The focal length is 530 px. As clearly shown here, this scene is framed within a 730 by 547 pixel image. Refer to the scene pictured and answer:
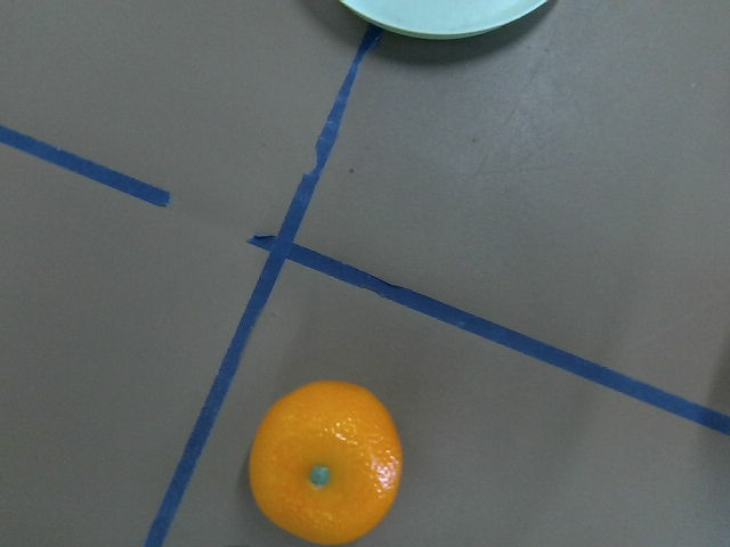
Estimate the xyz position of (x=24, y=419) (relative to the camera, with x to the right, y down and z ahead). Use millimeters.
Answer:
(-193, 84, 296)

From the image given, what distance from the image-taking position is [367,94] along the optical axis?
0.313 metres

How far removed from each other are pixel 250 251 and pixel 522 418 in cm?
18.0

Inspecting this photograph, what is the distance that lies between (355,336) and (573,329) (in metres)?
0.122

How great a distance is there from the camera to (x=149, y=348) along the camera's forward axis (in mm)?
299

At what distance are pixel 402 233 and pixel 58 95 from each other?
8.76 inches

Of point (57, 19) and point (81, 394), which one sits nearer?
point (81, 394)

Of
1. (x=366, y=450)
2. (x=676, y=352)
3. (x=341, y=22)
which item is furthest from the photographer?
(x=341, y=22)

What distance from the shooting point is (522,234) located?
0.992 feet

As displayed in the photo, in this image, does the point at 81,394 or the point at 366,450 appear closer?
the point at 366,450

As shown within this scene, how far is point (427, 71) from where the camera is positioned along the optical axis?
314mm

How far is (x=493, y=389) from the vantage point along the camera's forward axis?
294 mm

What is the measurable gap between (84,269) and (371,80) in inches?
7.89

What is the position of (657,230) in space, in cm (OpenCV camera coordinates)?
(16.6, -2.3, 30.1)

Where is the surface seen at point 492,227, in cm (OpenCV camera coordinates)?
(7.2, -2.6, 30.3)

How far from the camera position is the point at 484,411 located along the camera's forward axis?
0.293 meters

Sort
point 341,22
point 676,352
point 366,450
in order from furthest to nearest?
1. point 341,22
2. point 676,352
3. point 366,450

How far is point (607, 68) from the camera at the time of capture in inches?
12.26

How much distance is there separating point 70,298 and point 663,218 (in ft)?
1.126

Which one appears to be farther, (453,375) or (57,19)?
(57,19)

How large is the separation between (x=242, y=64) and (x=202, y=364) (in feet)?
0.586

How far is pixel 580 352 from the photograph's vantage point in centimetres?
29.5

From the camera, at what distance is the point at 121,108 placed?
315 mm
